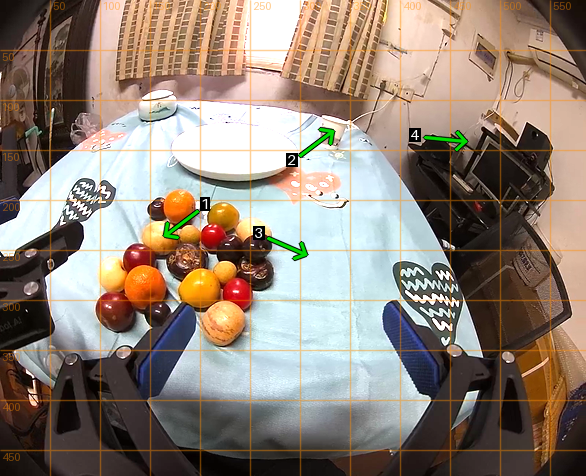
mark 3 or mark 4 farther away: mark 4
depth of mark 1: 23 cm
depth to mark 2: 53 cm
